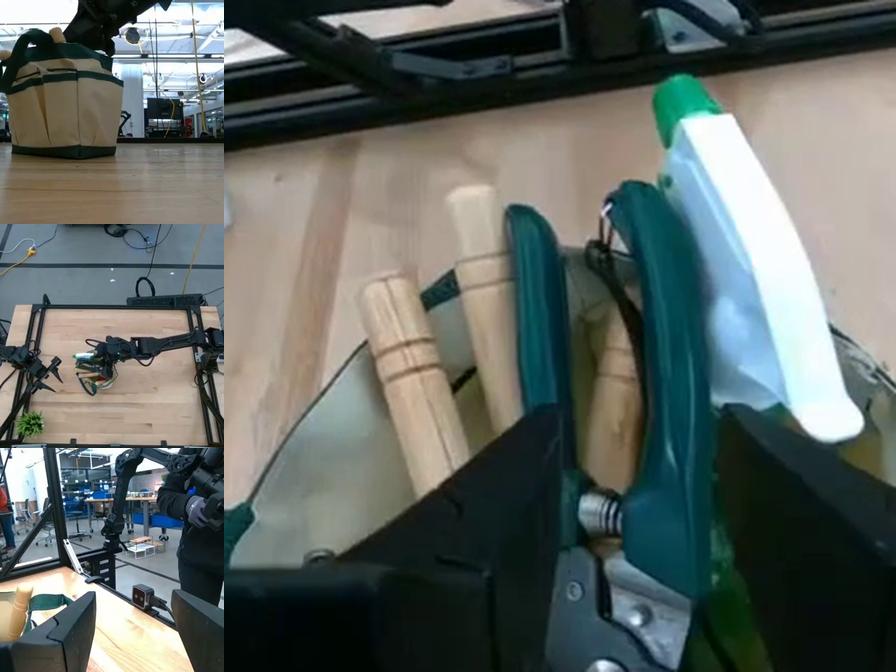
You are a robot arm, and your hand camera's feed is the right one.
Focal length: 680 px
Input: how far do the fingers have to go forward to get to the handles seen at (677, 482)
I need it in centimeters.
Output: Around 2.8 cm
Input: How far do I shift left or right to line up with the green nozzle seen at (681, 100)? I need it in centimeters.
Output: 1.6 cm to the right
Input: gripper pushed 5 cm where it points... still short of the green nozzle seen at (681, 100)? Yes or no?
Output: Yes
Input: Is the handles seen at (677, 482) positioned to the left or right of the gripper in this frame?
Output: Right
